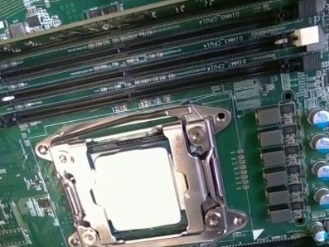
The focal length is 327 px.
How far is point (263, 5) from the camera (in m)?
0.138
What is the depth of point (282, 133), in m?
0.158
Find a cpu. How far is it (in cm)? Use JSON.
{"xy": [136, 186], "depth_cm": 16.6}
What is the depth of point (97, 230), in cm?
17.8
